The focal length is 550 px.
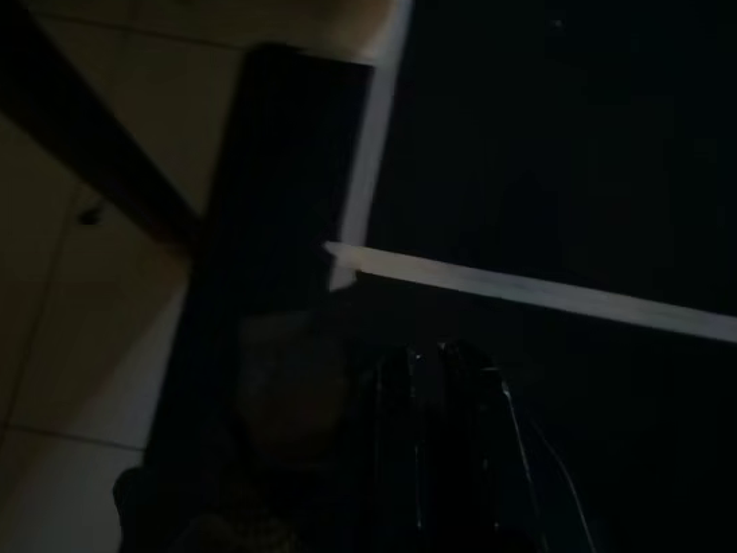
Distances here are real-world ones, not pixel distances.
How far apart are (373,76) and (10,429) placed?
0.704 meters

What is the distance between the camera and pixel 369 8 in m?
0.846

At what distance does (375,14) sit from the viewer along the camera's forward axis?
0.846m

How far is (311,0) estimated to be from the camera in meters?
0.853

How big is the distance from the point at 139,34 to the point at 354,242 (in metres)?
0.490

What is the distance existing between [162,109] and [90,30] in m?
0.184

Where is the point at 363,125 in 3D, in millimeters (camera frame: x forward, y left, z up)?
(780, 6, 213)

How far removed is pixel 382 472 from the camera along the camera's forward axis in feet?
0.239

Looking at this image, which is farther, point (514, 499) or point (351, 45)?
point (351, 45)

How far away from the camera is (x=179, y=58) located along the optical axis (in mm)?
839

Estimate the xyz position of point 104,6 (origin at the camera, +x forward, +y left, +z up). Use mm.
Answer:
(864, 411, 421)

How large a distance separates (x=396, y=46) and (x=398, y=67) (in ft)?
0.135

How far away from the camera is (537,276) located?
0.684 metres

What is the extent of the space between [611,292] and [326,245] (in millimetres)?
364

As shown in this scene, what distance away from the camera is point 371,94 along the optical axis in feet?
2.615

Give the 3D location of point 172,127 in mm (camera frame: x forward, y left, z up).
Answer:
(808, 285, 218)

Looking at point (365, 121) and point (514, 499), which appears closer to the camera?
point (514, 499)

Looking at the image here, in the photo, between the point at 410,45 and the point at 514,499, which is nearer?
the point at 514,499

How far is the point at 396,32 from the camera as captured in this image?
2.751 ft

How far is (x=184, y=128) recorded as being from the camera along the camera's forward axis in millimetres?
806

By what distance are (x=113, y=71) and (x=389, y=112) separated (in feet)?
1.393
